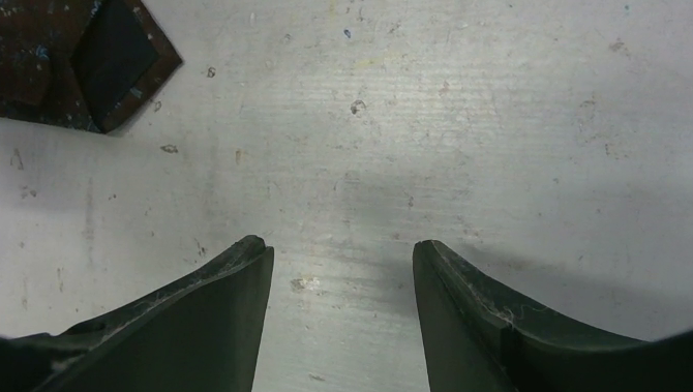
Which one's nearer, pixel (252, 116) or pixel (671, 236)? -> pixel (671, 236)
is the camera less than 6 inches away from pixel (227, 17)
(yes/no) -> no
Could you check which is nearer to the camera, pixel (133, 261) or pixel (395, 227)? -> pixel (395, 227)
Estimate how far pixel (361, 315) lies from pixel (252, 116) in the physical scene. Report lengths in inches. -> approximately 4.0 inches
i need the depth for pixel (361, 315)
Report lengths in inches. -> approximately 7.5 inches
What's the camera depth reading for pixel (646, 289) in inches? -> approximately 5.9 inches
what is distance between pixel (133, 261) and pixel (227, 17)
Report lengths in inches. -> approximately 5.3 inches
